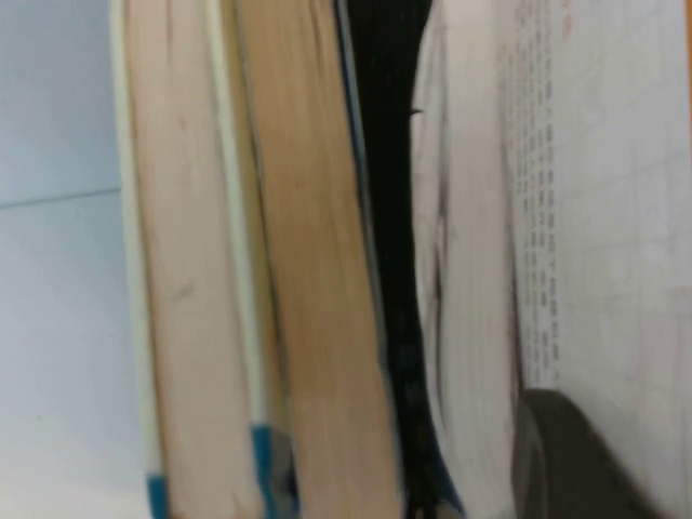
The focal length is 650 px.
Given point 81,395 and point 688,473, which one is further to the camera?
point 81,395

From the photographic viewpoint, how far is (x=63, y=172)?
428 millimetres

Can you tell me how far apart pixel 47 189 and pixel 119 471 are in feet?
0.619

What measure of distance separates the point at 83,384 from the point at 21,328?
2.16 inches

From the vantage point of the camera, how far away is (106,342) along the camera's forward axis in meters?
0.422

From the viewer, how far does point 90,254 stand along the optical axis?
1.443 ft

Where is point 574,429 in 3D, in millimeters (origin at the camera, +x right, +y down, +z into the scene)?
(33, 23, 93)

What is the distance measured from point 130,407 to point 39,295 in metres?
0.095

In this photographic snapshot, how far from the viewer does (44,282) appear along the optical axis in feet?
1.408

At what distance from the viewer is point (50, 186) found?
433 mm

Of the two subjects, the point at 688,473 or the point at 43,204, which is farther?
the point at 43,204

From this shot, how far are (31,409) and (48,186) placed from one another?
143 mm

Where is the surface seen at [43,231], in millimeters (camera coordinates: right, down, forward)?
(-198, -24, 438)

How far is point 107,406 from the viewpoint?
1.340ft

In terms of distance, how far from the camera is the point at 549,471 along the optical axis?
8.4 cm

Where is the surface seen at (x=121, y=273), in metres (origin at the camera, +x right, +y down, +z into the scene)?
(-0.147, 0.003, 0.439)

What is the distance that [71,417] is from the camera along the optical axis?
403mm

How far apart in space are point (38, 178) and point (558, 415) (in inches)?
16.14

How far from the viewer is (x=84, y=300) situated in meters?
0.429

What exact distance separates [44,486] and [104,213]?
6.98 inches
